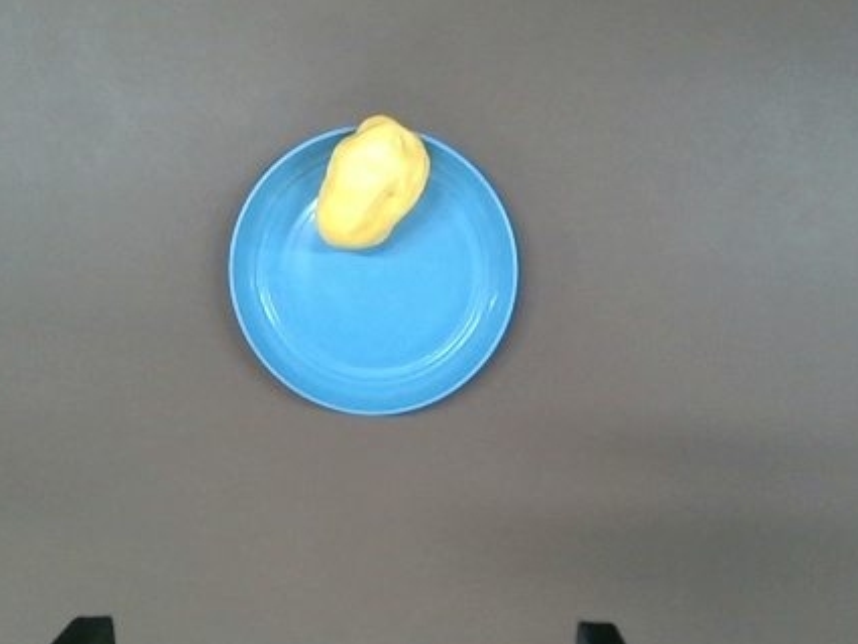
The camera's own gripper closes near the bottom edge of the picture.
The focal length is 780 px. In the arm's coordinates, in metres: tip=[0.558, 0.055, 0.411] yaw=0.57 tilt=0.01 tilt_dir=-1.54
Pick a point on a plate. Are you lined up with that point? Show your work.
Plate: at (384, 330)
Spot straight below the gripper: (387, 367)
Offset right in the image ≈ -0.002 m
Offset up in the image ≈ 0.027 m
Image right, in the arm's axes = (cos(yaw), sin(yaw)) = (cos(0.57), sin(0.57)) = (0.842, 0.540)
Image up, in the arm's axes = (-sin(yaw), cos(yaw)) = (-0.540, 0.842)
Move = offset right × image right + offset up × image up = -0.002 × (0.842, 0.540) + 0.027 × (-0.540, 0.842) = (-0.016, 0.022) m
Target = tip + move = (0.558, 0.055) + (-0.016, 0.022) = (0.542, 0.077) m
Distance to move = √((-0.016)² + 0.022²) = 0.027 m
Lined up (within 0.02 m)? 0.027 ≥ 0.02, so no
